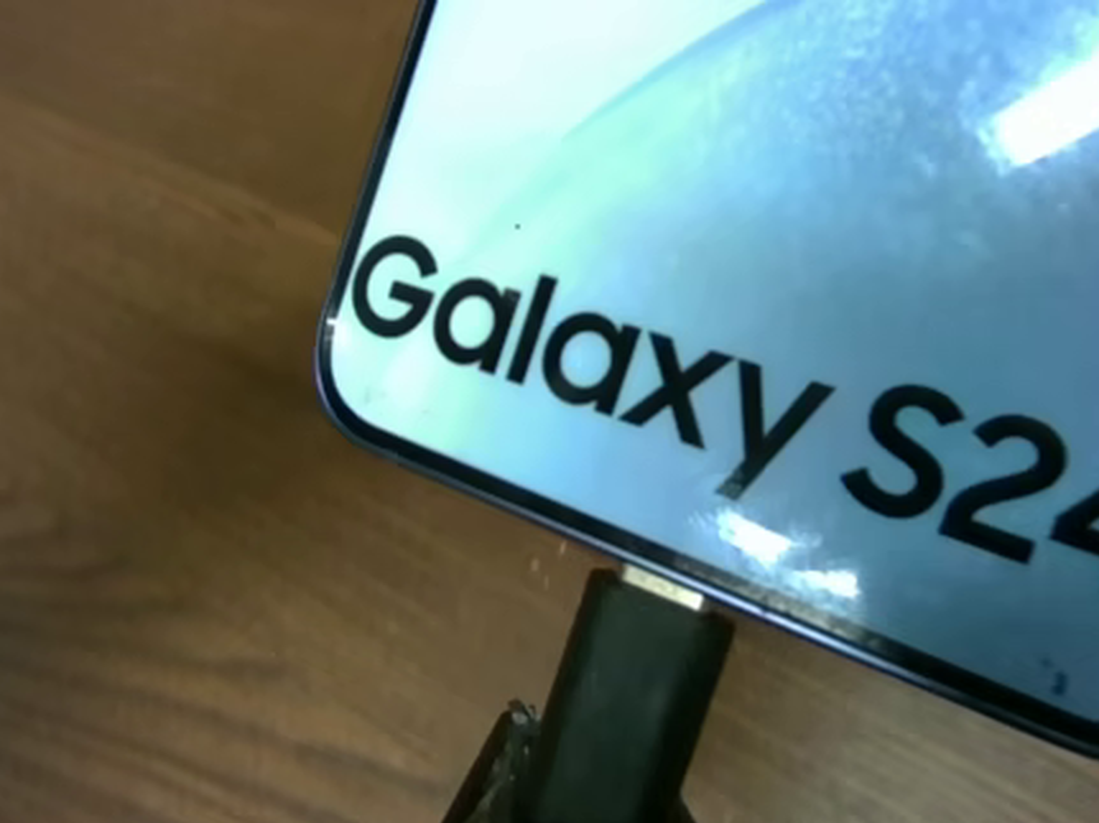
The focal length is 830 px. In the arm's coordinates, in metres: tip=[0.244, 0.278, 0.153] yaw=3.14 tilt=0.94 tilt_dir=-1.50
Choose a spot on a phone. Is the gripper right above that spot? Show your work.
Phone: pixel (883, 301)
Going straight down, the gripper lands at: (592, 757)
Offset right in the picture ≈ 0.026 m
Offset up in the picture ≈ 0.022 m
Picture right, in the arm's axes = (cos(yaw), sin(yaw)) = (cos(3.14), sin(3.14)) = (-1.000, 0.002)
Picture up, in the arm's axes = (-sin(yaw), cos(yaw)) = (-0.002, -1.000)
Move = offset right × picture right + offset up × picture up = 0.026 × (-1.000, 0.002) + 0.022 × (-0.002, -1.000) = (-0.026, -0.022) m
Goal = tip + move = (0.244, 0.278) + (-0.026, -0.022) = (0.218, 0.256) m
Distance to move = √((-0.026)² + (-0.022)²) = 0.034 m
Lined up (within 0.02 m)? 0.034 ≥ 0.02, so no
